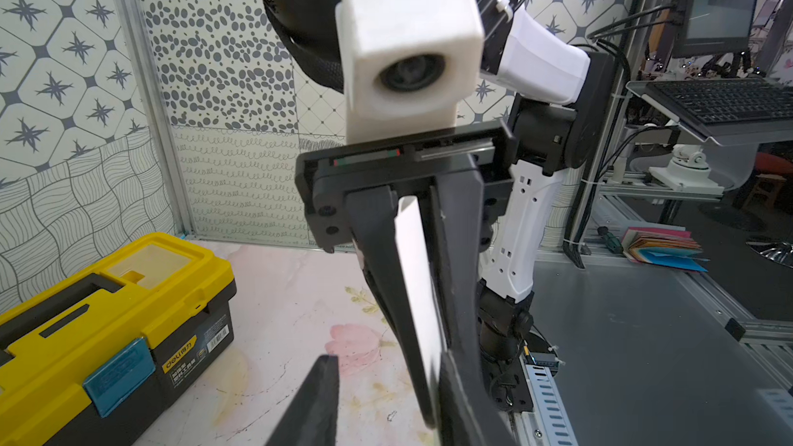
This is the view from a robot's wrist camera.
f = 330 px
[request] The toolbox at (51, 387): how far above or below the gripper axis, as the wrist camera sees it? Answer in a sentence.
[reply] To line the gripper up with the toolbox at (51, 387) in its own frame, it must move 23.1 cm down.
[request] Looking at the image, how far left or right of the fingertips is the toolbox at (51, 387)? Answer in a sentence.
[reply] Centering the tool tip on the toolbox at (51, 387) calls for a sideways translation of 34.2 cm left.
[request] Tell me the along-axis distance from the gripper's tips to the toolbox at (51, 387). Answer in a sentence.
[reply] Ignoring sideways offset, the toolbox at (51, 387) is ahead of the fingertips along the gripper's axis by 14.7 cm.
